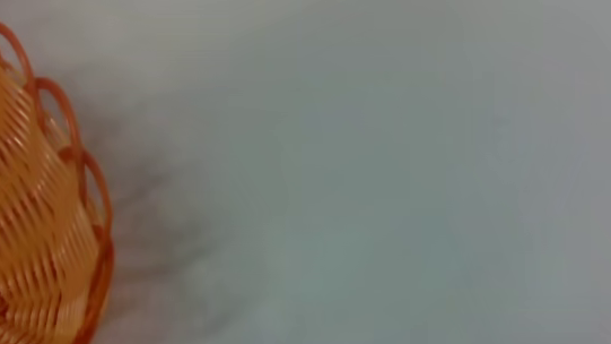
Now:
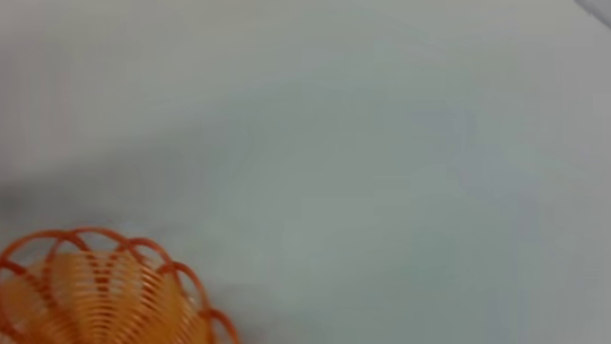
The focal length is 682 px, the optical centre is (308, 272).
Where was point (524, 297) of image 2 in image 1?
[455, 59]
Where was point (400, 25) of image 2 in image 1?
out of view
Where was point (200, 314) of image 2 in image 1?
[26, 88]
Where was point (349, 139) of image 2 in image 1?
out of view
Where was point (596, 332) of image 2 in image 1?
[542, 94]
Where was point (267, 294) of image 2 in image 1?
[130, 76]
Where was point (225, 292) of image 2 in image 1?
[75, 76]
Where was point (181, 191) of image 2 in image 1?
out of view
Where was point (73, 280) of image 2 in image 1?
out of view
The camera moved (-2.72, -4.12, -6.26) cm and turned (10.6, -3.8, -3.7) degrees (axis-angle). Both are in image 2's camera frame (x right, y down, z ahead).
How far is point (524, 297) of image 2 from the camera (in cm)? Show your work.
Same point in image 1: (455, 59)
Lens distortion: small
Corrected for the turn = (455, 59) rotated by (-10.6, 3.8, 3.7) degrees = (506, 200)
Parallax in y = 200 - 297 = -97 px
Pixels from centre = 200 - 272 = -72 px
Depth = (focal length · move down - pixels from centre · move ahead) / parallax = (682 · (-4.12) - (-72) · (-6.26)) / (-97) = (-2809.84 - 450.72) / (-97) = -3260.56 / (-97) = 33.6 cm
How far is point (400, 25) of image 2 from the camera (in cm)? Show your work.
Same point in image 1: out of view, so can't triangulate
Estimated depth ≈ 45.5 cm
